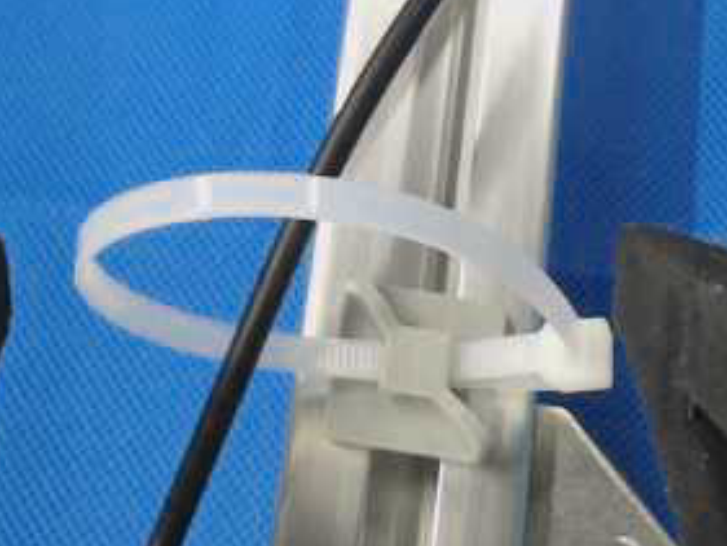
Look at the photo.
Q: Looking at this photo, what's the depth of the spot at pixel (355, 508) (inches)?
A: about 7.8 inches
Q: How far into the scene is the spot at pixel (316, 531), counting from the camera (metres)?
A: about 0.198 metres
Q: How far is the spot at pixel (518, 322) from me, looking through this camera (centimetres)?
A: about 20.4 centimetres
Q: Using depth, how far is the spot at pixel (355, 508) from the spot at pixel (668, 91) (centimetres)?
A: about 8.6 centimetres
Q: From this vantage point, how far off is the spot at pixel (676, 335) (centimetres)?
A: about 14.2 centimetres
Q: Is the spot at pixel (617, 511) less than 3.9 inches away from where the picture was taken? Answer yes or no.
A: no
